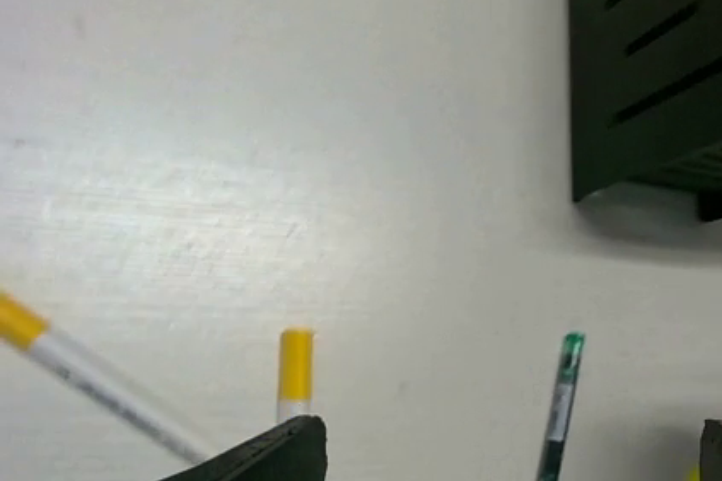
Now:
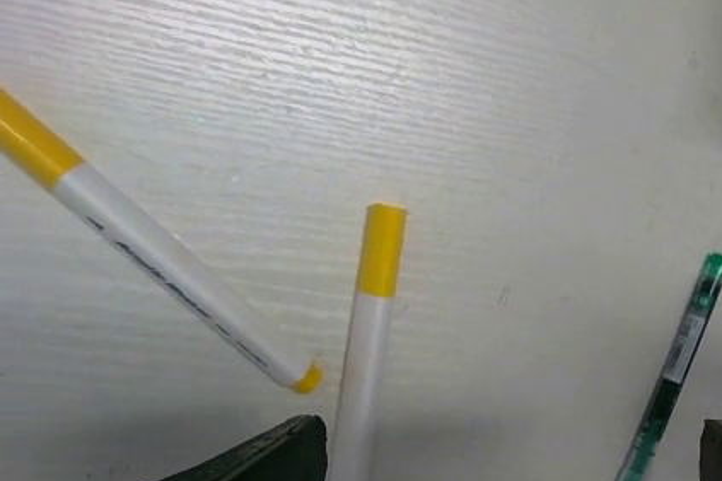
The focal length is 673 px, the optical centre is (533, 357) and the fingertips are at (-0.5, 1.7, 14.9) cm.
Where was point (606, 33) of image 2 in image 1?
[450, 181]
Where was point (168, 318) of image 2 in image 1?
[122, 443]
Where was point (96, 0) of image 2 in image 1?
[57, 208]
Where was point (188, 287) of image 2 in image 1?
[141, 411]
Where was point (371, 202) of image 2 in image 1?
[283, 328]
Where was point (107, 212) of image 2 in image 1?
[72, 360]
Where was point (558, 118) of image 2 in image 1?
[424, 247]
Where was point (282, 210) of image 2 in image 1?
[211, 345]
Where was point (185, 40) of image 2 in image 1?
[125, 228]
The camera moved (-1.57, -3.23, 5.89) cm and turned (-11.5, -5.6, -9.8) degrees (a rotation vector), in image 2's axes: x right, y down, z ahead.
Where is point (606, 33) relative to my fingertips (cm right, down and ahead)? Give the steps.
Match in image 1: (450, 181)
Lens distortion: small
Corrected for the turn = (450, 181) rotated by (11.5, 5.6, 9.8) degrees = (558, 21)
Disparity in x = 558 - 606 = -48 px
Pixels from centre = 558 - 533 = 25 px
Depth = (focal length · move right - pixels from centre · move ahead) / disparity = (673 · (-1.57) - 25 · 5.89) / (-48) = (-1056.61 - 147.25) / (-48) = -1203.86 / (-48) = 25.1 cm
Right of the camera ≈ 2.8 cm
Down from the camera ≈ -12.3 cm
From the fingertips = (right, down, depth) - fingertips = (2.8, -12.3, 25.1) - (-0.5, 1.7, 14.9) = (3.3, -14.0, 10.2) cm
Is that point where the fingertips would close? no
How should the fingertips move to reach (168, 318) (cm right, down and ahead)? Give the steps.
Match in image 1: (122, 443)
Lens distortion: small
Corrected for the turn = (122, 443) rotated by (11.5, 5.6, 9.8) degrees = (209, 245)
Disparity in y = 245 - 318 = -73 px
Pixels from centre = 245 - 357 = -112 px
Depth = (focal length · move down - pixels from centre · move ahead) / disparity = (673 · (-3.23) - (-112) · 5.89) / (-73) = (-2173.79 - (-659.68)) / (-73) = -1514.11 / (-73) = 20.7 cm
Right of the camera ≈ -11.4 cm
Down from the camera ≈ -1.2 cm
From the fingertips = (right, down, depth) - fingertips = (-11.4, -1.2, 20.7) - (-0.5, 1.7, 14.9) = (-10.9, -2.9, 5.8) cm
Is that point where the fingertips would close? no
